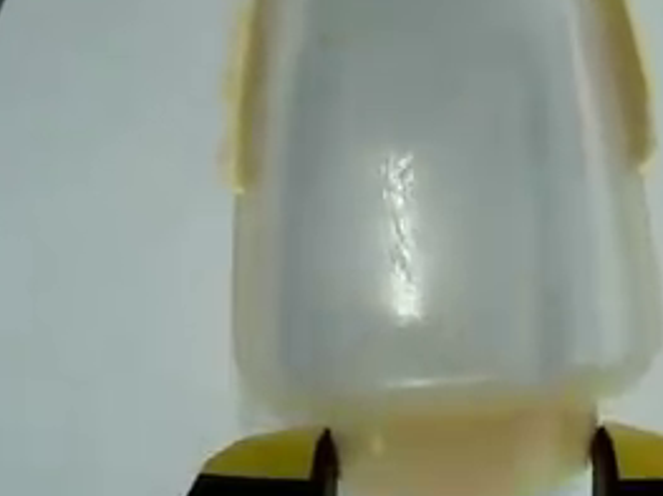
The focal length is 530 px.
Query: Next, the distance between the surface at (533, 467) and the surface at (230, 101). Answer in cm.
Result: 19.6
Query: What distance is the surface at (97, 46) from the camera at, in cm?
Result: 25.7
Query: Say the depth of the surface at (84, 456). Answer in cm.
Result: 21.7
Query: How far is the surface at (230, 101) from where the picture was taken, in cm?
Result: 23.8
